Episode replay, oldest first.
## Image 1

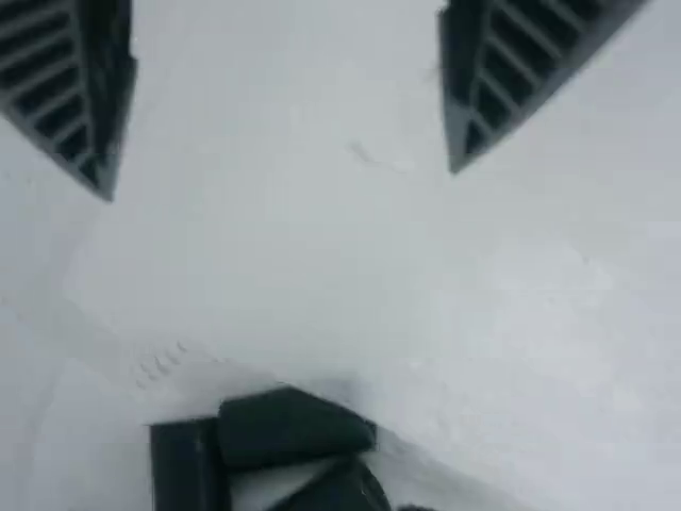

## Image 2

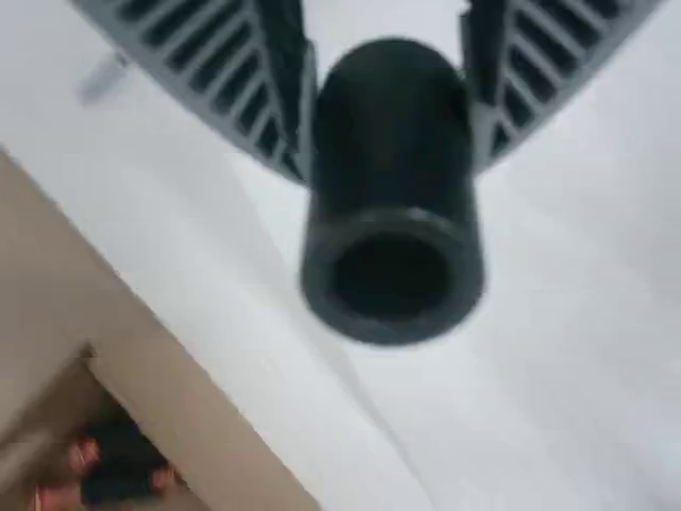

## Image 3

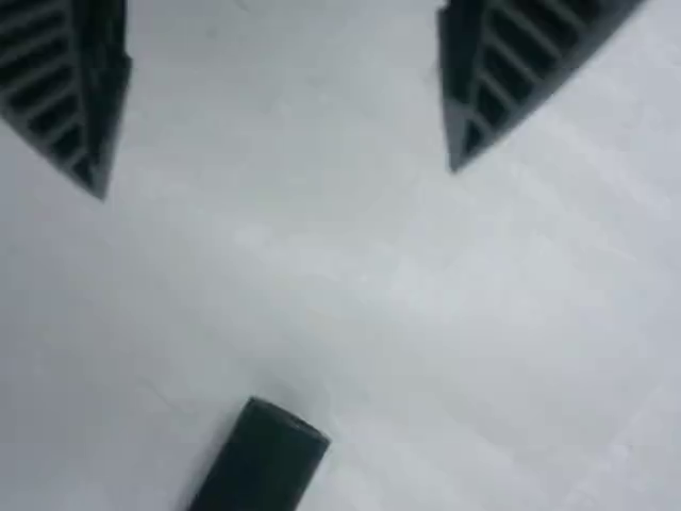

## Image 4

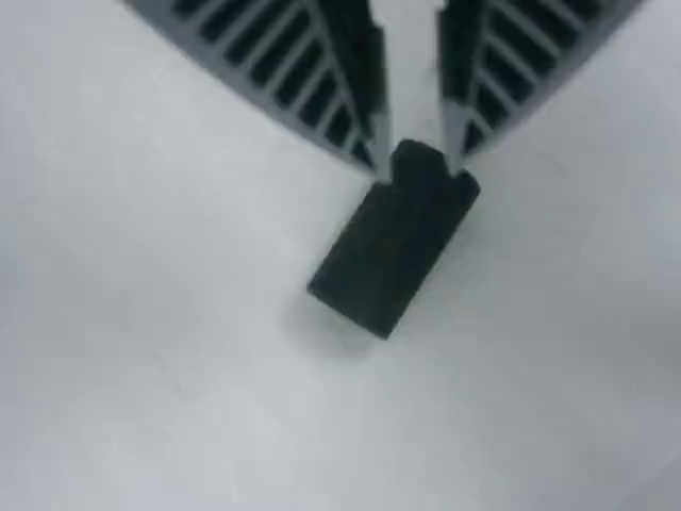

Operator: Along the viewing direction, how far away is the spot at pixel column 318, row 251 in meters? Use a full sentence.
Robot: The range from the camera to the spot at pixel column 318, row 251 is 0.193 m.
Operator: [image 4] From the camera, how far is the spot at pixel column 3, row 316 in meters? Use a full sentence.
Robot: The distance from the camera to the spot at pixel column 3, row 316 is 0.215 m.
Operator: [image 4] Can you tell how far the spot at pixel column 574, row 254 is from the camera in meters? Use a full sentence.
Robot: The depth of the spot at pixel column 574, row 254 is 0.182 m.
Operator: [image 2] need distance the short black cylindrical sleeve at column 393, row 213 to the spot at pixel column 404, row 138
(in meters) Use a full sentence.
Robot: The 3D distance between the short black cylindrical sleeve at column 393, row 213 and the spot at pixel column 404, row 138 comes to 0.021 m.
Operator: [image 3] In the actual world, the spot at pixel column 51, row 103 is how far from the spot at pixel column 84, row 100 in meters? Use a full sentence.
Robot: The vector from the spot at pixel column 51, row 103 to the spot at pixel column 84, row 100 has a length of 0.005 m.
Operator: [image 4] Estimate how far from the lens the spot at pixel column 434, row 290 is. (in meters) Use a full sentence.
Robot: The depth of the spot at pixel column 434, row 290 is 0.190 m.
